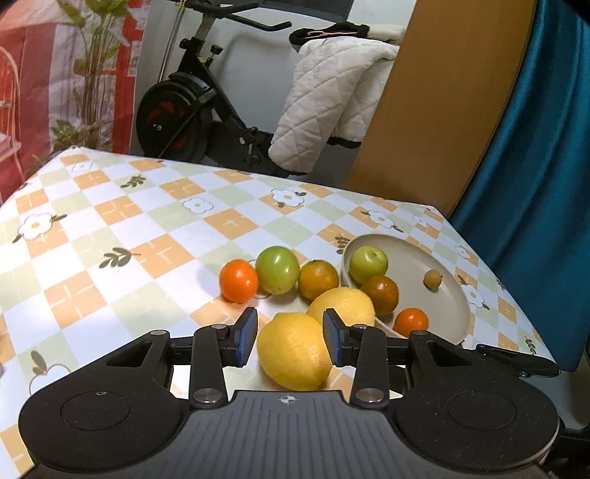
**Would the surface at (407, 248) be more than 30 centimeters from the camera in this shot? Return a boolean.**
true

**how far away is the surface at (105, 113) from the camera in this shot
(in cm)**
72.8

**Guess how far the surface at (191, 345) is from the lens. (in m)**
0.097

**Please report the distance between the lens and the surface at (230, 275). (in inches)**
9.6

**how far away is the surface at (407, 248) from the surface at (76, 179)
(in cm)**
53.0

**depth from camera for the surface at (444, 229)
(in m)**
0.554

